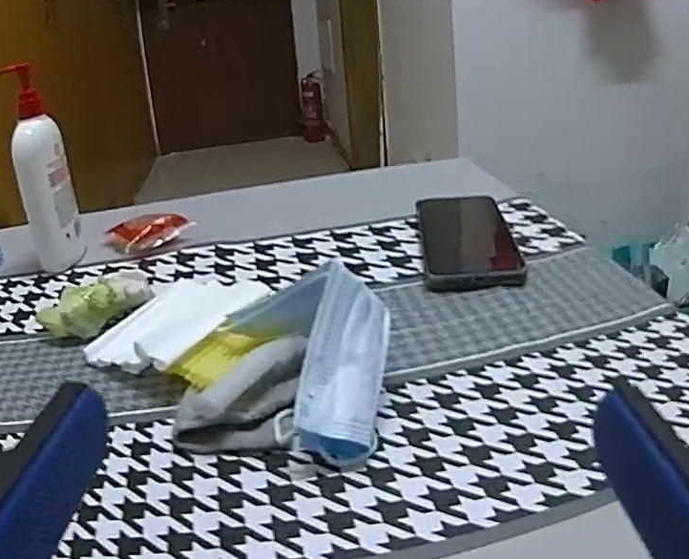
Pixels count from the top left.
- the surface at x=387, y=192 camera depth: 0.633 metres.
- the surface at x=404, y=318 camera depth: 0.403 metres.
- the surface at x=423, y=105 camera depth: 1.721 metres.
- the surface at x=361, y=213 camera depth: 0.581 metres.
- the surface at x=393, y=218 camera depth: 0.563 metres.
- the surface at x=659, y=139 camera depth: 1.567 metres.
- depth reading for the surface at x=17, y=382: 0.360 metres.
